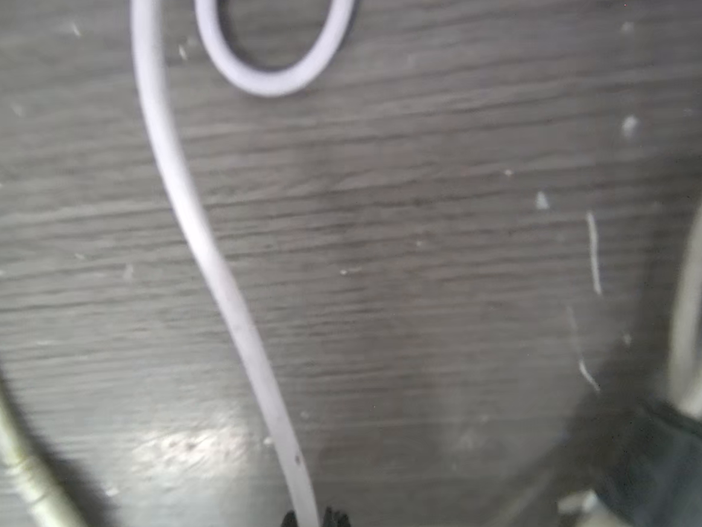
Query: Tell me the distance from the camera to the spot at pixel <52, 144>. No need to be exact.
Result: 9 centimeters
Query: Please compute the straight-line distance between the spot at pixel <495, 36> and the spot at pixel <279, 292>. No need to be exact.
Result: 7 centimeters
Query: Tell me the distance from the viewpoint to the spot at pixel <279, 292>. No need to be exact.
Result: 9 centimeters
Query: Say the depth of the spot at pixel <495, 36>. No need to be exact.
Result: 9 centimeters
Query: Estimate depth: the spot at pixel <216, 335>. No need to be exact.
Result: 9 centimeters
